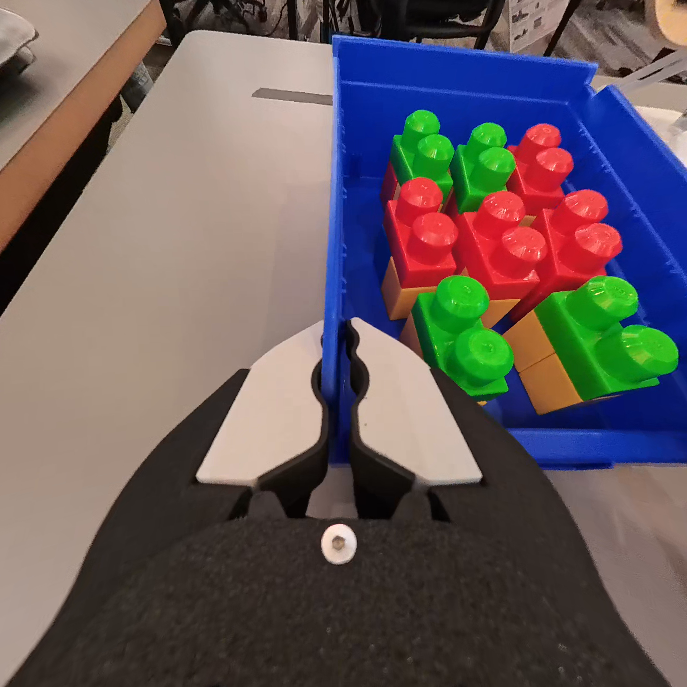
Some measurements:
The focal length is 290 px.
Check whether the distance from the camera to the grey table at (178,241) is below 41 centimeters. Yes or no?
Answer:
yes
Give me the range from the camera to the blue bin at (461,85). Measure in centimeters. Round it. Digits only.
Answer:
24
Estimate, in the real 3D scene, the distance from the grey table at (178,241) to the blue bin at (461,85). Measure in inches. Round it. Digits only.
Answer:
11
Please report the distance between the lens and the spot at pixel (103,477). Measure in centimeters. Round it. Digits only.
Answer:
17
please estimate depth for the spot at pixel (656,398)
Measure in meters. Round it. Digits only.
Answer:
0.17
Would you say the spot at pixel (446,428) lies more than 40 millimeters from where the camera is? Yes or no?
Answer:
yes
